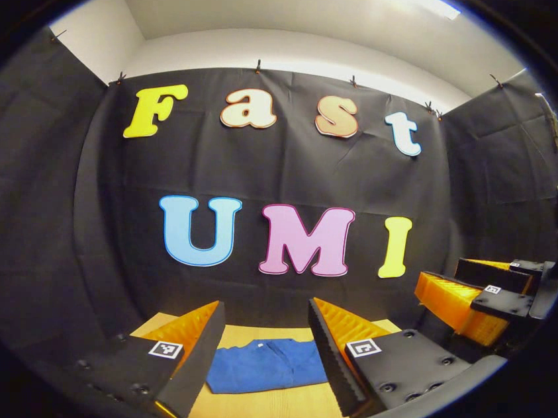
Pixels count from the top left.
[request] How far apart, point to point, are the point at (x=232, y=283) and the point at (x=423, y=230) (inches)? Roughly is fine. Return JSON.
[reply] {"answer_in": 36}
[request] Tell me the distance between the camera and the point at (x=207, y=180). Give it in inches. Roughly is fine. Return JSON.
[reply] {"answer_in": 32}
[request] Find the distance between the point at (x=423, y=230) and the camera. Give it in inches. Roughly is fine. Return JSON.
[reply] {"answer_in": 33}
